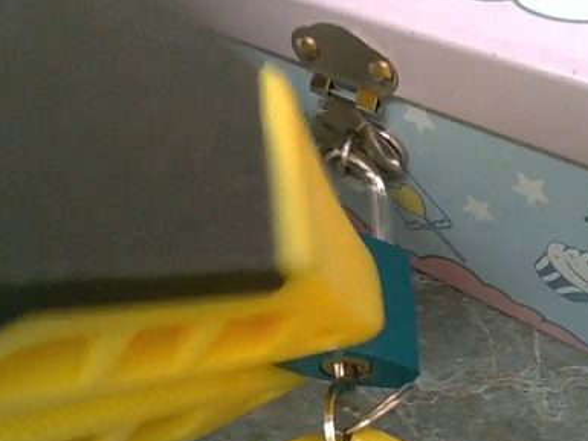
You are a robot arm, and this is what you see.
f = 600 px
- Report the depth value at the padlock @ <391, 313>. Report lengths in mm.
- That's 96 millimeters.
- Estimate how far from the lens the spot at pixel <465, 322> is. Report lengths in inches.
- It's about 5.5 inches away.
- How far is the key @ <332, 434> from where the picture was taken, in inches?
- Estimated at 3.5 inches.
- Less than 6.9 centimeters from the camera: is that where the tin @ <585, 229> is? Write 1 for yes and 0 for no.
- 0
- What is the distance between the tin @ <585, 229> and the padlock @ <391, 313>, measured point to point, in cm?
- Straight line: 3.7 centimeters.
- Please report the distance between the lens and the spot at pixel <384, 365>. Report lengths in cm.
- The camera is 9.1 centimeters from the spot at pixel <384, 365>.
